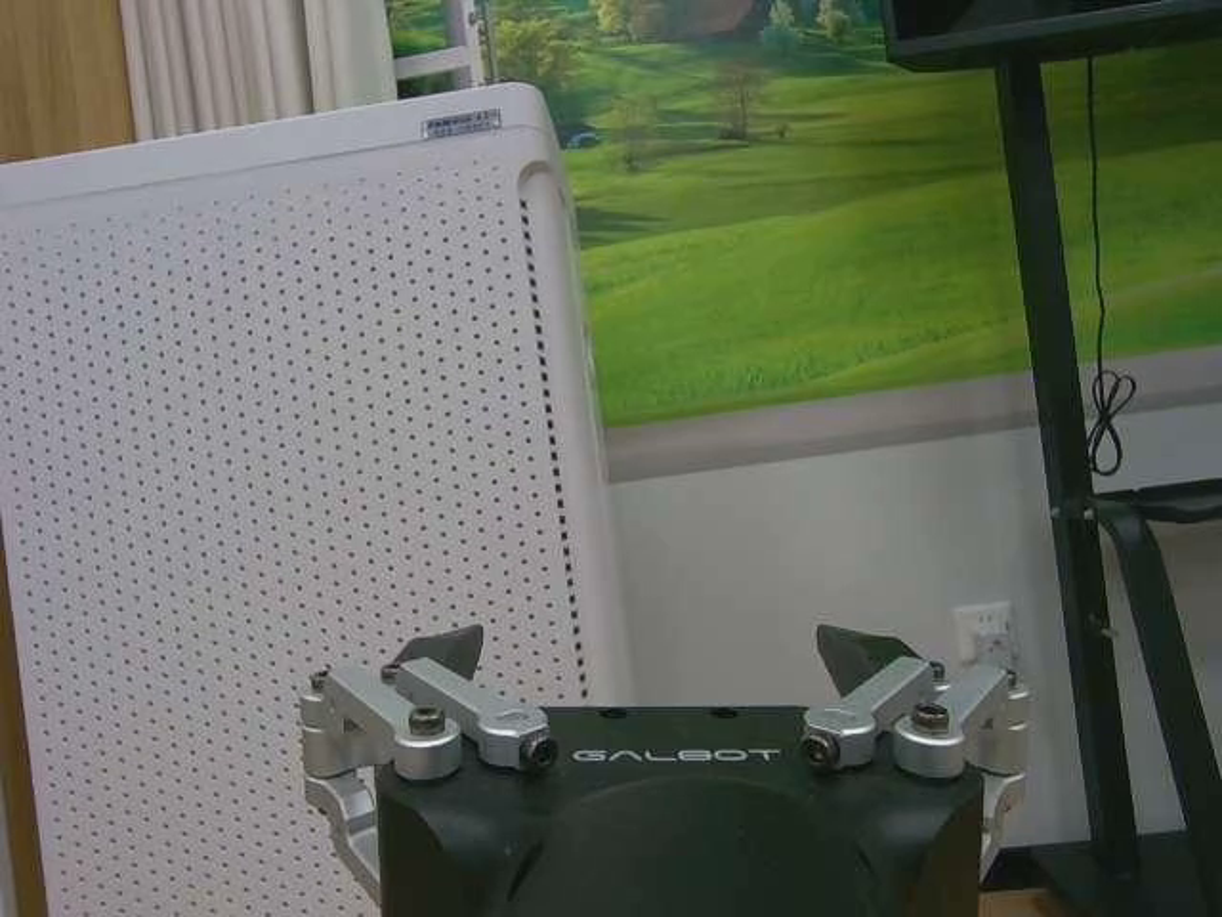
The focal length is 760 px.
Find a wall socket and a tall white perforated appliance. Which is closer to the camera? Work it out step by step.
Wall socket: pixel (982, 625), depth: about 112.1 cm
Tall white perforated appliance: pixel (298, 419), depth: about 66.2 cm
Depths: 66.2 < 112.1
Closer: tall white perforated appliance
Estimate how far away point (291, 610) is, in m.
0.664
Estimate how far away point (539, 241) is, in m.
0.656
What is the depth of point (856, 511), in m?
1.143
